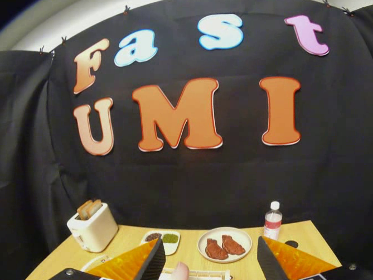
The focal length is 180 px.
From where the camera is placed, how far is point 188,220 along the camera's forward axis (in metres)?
0.73

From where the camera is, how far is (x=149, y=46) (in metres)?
0.69

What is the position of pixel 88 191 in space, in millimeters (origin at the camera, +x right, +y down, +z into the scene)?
(-570, 308, 896)

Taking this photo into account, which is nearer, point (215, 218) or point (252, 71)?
point (252, 71)

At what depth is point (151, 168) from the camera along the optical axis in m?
0.75

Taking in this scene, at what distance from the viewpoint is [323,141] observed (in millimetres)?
549

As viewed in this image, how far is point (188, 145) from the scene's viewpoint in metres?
0.69

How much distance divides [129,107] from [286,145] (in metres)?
0.64

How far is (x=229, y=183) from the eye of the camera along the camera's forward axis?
0.67 metres

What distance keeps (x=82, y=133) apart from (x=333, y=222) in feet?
4.34

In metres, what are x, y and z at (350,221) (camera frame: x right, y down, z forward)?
(0.775, 0.409, 0.510)

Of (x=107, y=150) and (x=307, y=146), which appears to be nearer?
(x=307, y=146)

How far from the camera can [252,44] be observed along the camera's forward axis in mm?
579

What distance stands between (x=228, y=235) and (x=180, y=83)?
676mm

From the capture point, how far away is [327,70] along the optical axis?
1.669 feet

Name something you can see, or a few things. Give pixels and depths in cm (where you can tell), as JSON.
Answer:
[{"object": "water bottle", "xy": [272, 220]}, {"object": "toaster", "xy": [92, 227], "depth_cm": 52.4}, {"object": "small sauce tray", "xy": [163, 238]}, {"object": "desk", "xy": [240, 278], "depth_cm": 34.4}]

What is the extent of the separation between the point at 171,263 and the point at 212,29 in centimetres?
99.8
